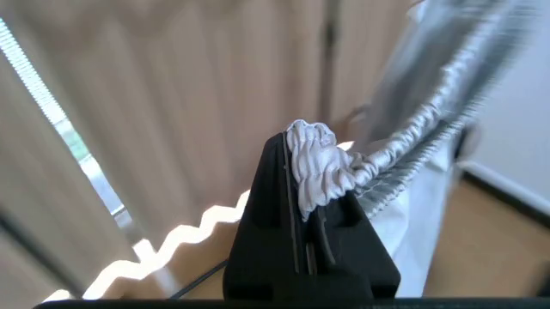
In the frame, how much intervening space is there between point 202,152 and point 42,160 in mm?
433

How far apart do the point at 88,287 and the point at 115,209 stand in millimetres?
343

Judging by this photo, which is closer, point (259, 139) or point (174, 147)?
point (174, 147)

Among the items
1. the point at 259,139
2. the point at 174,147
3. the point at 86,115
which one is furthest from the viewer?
the point at 259,139

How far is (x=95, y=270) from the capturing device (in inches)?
38.23

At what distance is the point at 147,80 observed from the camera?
0.74 m

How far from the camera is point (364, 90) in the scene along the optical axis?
1.31m

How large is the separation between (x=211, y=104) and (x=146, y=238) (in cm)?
55.4

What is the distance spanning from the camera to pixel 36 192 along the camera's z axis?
2.425 ft

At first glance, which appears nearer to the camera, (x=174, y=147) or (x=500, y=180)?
(x=174, y=147)

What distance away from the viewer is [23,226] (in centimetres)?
75.1

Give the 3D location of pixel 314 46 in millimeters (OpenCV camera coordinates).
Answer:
(147, -383, 1005)

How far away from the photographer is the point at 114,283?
0.99 metres

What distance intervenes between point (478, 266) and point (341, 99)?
32.85 inches

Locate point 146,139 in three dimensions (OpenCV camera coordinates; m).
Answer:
(-0.378, -0.040, 0.824)

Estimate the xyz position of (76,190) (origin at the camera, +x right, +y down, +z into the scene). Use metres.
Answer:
(-0.564, 0.109, 0.789)

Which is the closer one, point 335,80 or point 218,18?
point 218,18

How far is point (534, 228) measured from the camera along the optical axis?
116.1 centimetres

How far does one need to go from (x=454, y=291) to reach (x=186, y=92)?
1.11 metres

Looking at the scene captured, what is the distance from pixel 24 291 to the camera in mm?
872

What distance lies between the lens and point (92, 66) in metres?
0.66

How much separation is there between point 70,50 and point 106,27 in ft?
0.31

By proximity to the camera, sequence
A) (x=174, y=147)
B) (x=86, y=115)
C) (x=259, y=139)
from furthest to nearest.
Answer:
1. (x=259, y=139)
2. (x=174, y=147)
3. (x=86, y=115)
